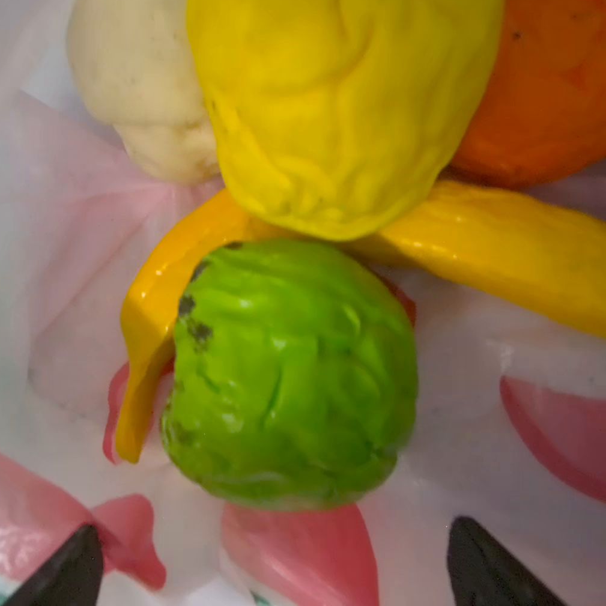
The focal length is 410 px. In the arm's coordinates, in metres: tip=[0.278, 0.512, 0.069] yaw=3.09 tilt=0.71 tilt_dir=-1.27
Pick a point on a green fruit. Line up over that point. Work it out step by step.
Green fruit: at (289, 415)
Spot straight below the gripper: (305, 492)
Error right in the image ≈ 0.010 m (measured in the arm's xy plane; from this camera angle, the point appears left of the landing spot)
Error up in the image ≈ 0.028 m
Image right, in the arm's axes = (cos(yaw), sin(yaw)) = (cos(3.09), sin(3.09)) = (-0.999, 0.052)
Image up, in the arm's axes = (-sin(yaw), cos(yaw)) = (-0.052, -0.999)
Move = error right × image right + error up × image up = 0.010 × (-0.999, 0.052) + 0.028 × (-0.052, -0.999) = (-0.011, -0.027) m
New position = tip + move = (0.278, 0.512) + (-0.011, -0.027) = (0.267, 0.485) m
Length of the move = √((-0.011)² + (-0.027)²) = 0.029 m
Lined up to begin with (within 0.02 m)? 0.029 ≥ 0.02, so no
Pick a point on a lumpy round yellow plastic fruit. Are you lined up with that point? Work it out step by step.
Lumpy round yellow plastic fruit: at (346, 29)
Spot straight below the gripper: (305, 492)
Error right in the image ≈ 0.026 m
Error up in the image ≈ 0.089 m
Image right, in the arm's axes = (cos(yaw), sin(yaw)) = (cos(3.09), sin(3.09)) = (-0.999, 0.052)
Image up, in the arm's axes = (-sin(yaw), cos(yaw)) = (-0.052, -0.999)
Move = error right × image right + error up × image up = 0.026 × (-0.999, 0.052) + 0.089 × (-0.052, -0.999) = (-0.031, -0.088) m
New position = tip + move = (0.278, 0.512) + (-0.031, -0.088) = (0.247, 0.424) m
Length of the move = √((-0.031)² + (-0.088)²) = 0.093 m
Lined up (within 0.02 m)? 0.093 ≥ 0.02, so no
